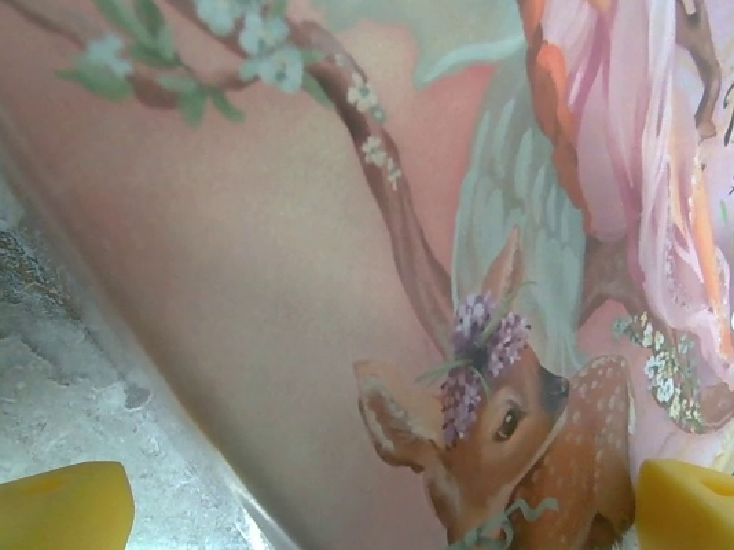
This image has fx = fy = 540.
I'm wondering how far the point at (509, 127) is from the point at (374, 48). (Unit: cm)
2.1 cm.
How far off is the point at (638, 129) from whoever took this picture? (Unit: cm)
8.6 cm.
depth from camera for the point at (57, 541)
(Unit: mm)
74 mm.
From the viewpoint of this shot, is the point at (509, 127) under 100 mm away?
Yes.
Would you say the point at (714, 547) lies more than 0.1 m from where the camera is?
No.
